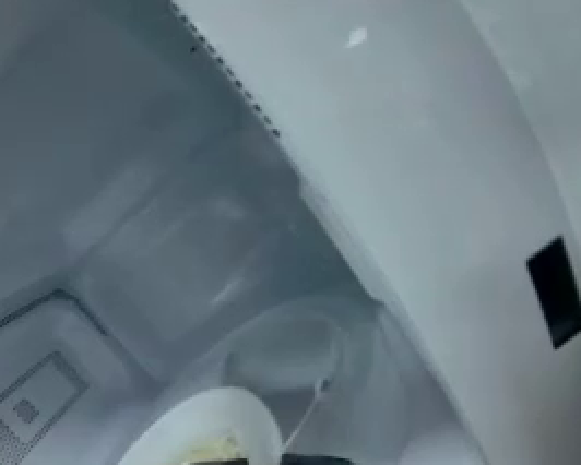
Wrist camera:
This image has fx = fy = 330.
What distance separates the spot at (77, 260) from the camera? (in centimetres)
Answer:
roughly 30.3 centimeters
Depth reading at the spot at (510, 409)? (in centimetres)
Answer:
roughly 6.2 centimeters
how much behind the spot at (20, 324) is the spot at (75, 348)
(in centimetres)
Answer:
roughly 5.3 centimeters
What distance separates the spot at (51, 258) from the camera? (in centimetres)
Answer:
roughly 25.4 centimeters
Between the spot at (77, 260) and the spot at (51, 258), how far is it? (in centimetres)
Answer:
roughly 5.0 centimeters
